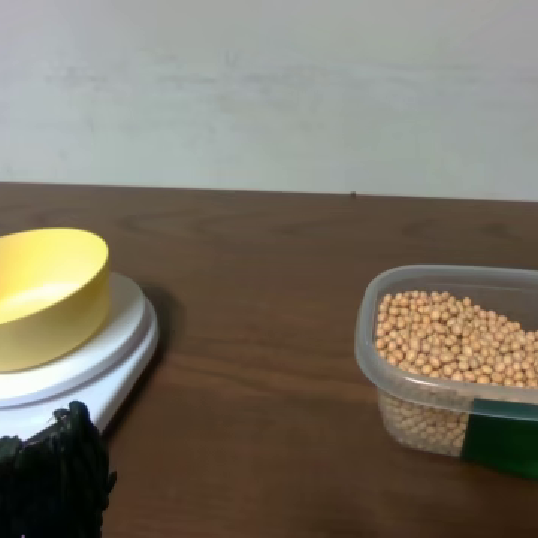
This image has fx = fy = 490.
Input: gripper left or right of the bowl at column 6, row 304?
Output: right
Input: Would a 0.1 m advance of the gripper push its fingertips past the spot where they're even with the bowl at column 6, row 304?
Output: No
